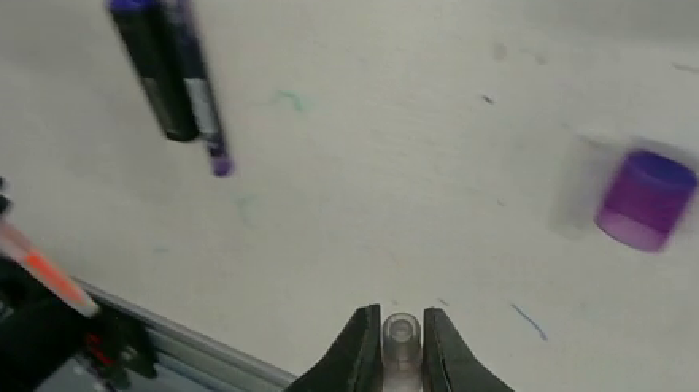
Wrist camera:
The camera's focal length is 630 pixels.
### Ignore everything else; how wide is the purple pen cap @ (x=652, y=191)? A rough figure will do. Reply in plain English.
Around 26 mm across.

### Find the depth of the orange pen. A rough figure will do. Reply in plain English.
It's roughly 285 mm from the lens.

### How far is the purple pen cap @ (x=652, y=191) located from the orange pen @ (x=11, y=243)? A rough figure will do. Reply in plain English.
~276 mm

### What's the camera's distance to the purple pen cap @ (x=652, y=191)? A rough figure will do. Reply in plain English.
About 209 mm from the camera.

